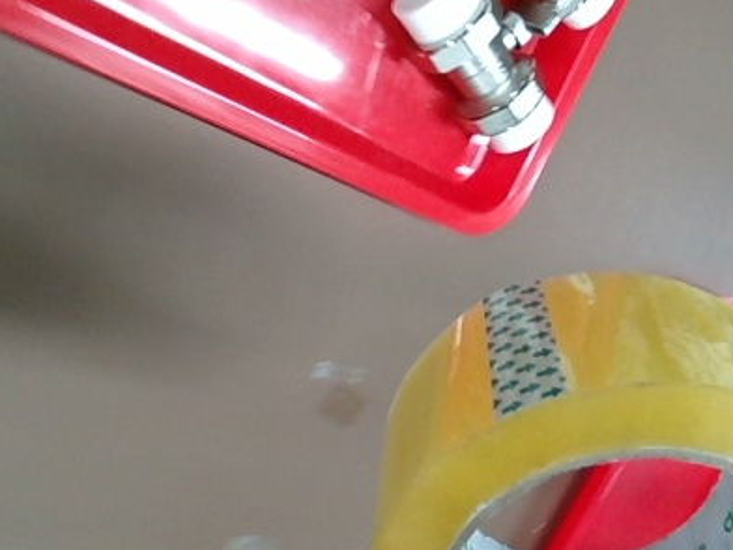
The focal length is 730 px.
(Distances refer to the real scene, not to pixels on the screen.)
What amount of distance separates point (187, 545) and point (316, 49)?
301 mm

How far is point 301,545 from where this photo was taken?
0.49 meters

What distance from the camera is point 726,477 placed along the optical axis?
18.3 cm

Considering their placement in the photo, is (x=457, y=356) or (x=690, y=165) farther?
(x=690, y=165)

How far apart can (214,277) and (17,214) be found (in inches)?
3.72

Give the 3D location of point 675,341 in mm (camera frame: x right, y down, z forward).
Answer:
(59, 12, 131)

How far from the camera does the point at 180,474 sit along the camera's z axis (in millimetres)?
429

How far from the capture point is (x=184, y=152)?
36.2cm

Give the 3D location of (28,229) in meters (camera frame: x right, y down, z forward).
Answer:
(-0.150, -0.020, 0.346)

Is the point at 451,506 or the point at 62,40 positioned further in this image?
the point at 62,40

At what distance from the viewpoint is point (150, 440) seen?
412 millimetres

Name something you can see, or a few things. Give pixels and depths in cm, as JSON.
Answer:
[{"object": "tape", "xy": [634, 481], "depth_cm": 62.3}]

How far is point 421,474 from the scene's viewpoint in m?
0.13

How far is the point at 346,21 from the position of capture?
37.0 cm

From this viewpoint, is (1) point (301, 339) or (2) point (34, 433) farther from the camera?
(1) point (301, 339)

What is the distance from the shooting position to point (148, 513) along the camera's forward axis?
16.90 inches

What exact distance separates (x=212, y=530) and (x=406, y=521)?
0.35m

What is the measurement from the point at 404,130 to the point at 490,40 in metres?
0.07
